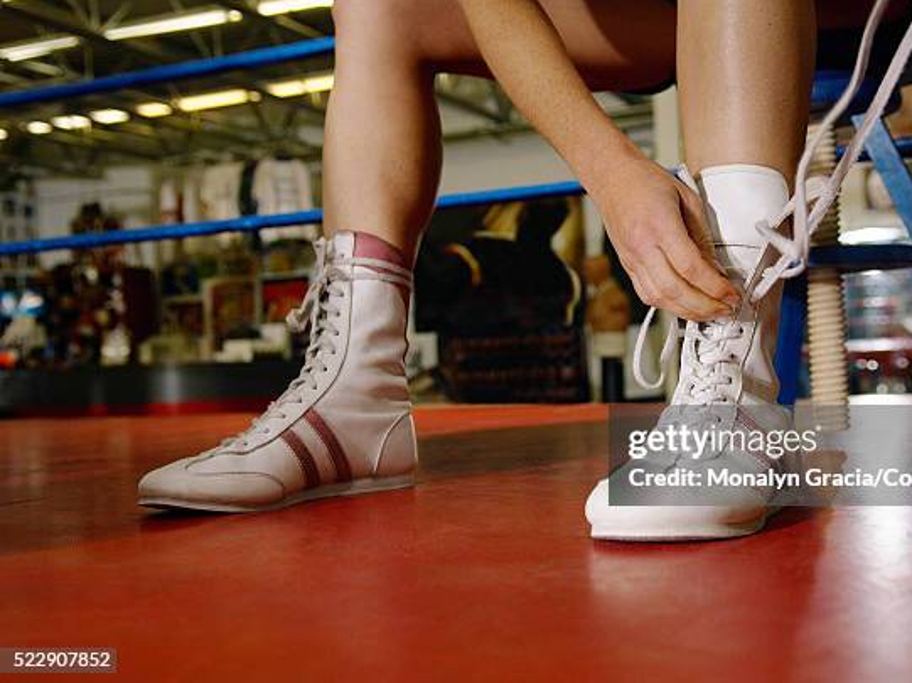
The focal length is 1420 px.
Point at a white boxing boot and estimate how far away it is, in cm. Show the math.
Position in the image: (713, 388)
Edge pixels: (676, 537), (764, 169)
Span in pixels = √((764 − 676)² + (537 − 169)²) = 378 px
Physical span ≈ 28.8 cm
Depth = focal length × physical span ÷ span in pixels = 1420 × 28.8 ÷ 378 = 108.2 cm
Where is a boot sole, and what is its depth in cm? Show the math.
Position in the image: (285, 501)
Edge pixels: (140, 505), (413, 484)
Span in pixels = √((413 − 140)² + (505 − 484)²) = 274 px
Physical span ≈ 25.2 cm
Depth = focal length × physical span ÷ span in pixels = 1420 × 25.2 ÷ 274 = 130.6 cm
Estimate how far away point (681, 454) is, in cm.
106.5
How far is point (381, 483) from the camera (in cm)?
132.9
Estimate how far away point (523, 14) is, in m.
1.100
